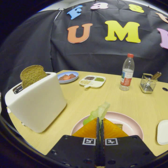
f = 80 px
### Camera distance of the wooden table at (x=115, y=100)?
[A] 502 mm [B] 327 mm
[B]

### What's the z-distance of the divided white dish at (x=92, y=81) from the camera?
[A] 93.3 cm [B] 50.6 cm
[B]

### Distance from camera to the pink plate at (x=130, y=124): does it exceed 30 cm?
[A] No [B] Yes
[A]

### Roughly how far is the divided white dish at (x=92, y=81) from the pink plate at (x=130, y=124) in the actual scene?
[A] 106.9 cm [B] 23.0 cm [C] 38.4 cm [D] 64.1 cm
[C]

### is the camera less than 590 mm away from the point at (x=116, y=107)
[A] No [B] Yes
[B]

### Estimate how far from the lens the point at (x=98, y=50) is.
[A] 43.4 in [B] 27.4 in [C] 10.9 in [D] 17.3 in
[B]

